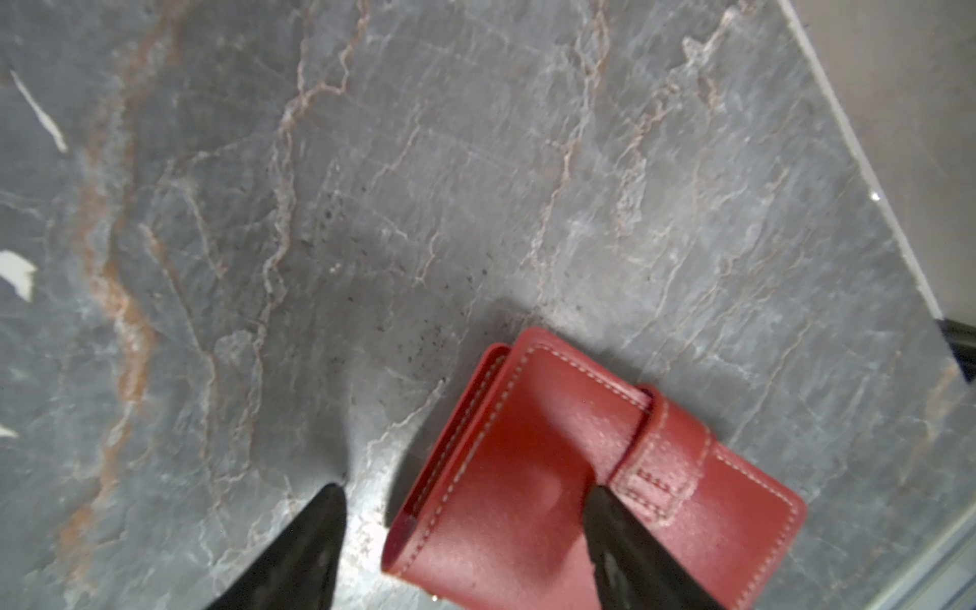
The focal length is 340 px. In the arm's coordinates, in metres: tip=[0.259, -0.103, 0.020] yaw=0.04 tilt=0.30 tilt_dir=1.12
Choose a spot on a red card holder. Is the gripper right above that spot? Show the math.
Red card holder: pixel (550, 430)
Spot straight below the gripper: (463, 500)
Offset right in the image ≈ 0.023 m
Offset up in the image ≈ 0.020 m
Image right, in the arm's axes = (cos(yaw), sin(yaw)) = (cos(0.04), sin(0.04)) = (0.999, 0.040)
Image up, in the arm's axes = (-sin(yaw), cos(yaw)) = (-0.040, 0.999)
Move = offset right * image right + offset up * image up = 0.023 * (0.999, 0.040) + 0.020 * (-0.040, 0.999) = (0.022, 0.021) m
New position = tip + move = (0.259, -0.103) + (0.022, 0.021) = (0.281, -0.082) m
Distance to move = sqrt(0.022^2 + 0.021^2) = 0.030 m
Lined up (within 0.02 m)? 0.030 >= 0.02, so no
